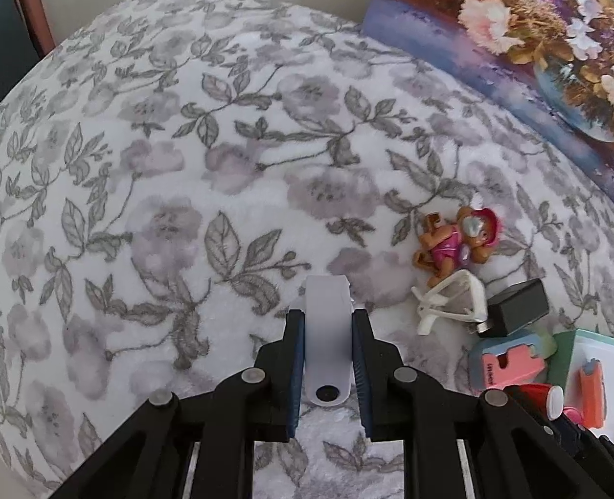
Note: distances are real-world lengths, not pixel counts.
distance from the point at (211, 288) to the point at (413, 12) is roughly 15.3 inches
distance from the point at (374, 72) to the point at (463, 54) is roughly 5.1 inches
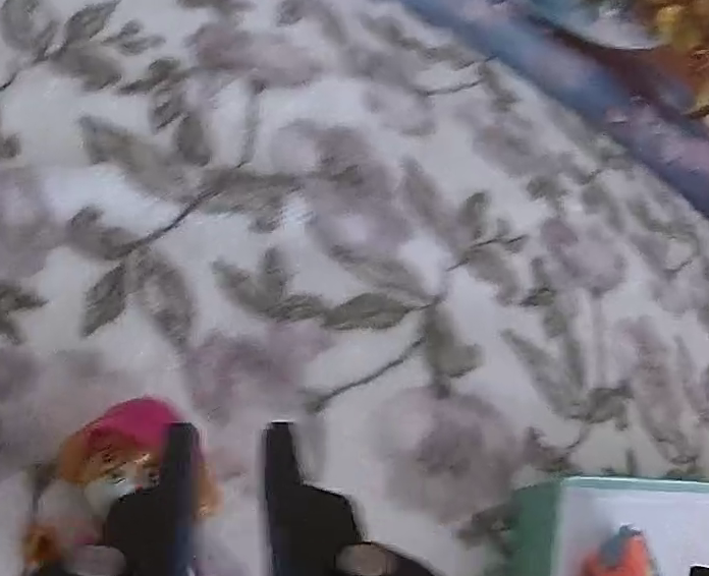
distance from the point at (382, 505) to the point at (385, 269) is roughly 4.0 inches
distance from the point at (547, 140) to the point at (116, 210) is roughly 11.0 inches
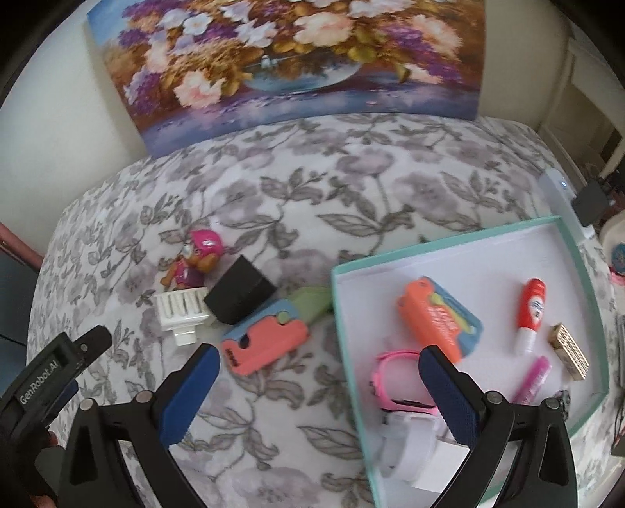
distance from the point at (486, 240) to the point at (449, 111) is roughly 10.0 inches
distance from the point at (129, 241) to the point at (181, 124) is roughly 8.5 inches
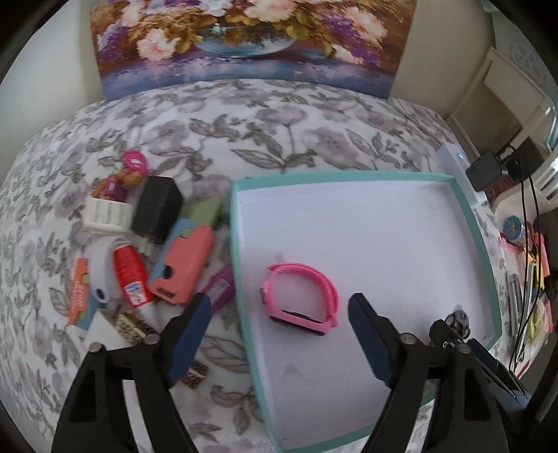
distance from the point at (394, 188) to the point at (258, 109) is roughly 8.3 inches
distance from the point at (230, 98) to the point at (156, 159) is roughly 6.0 inches
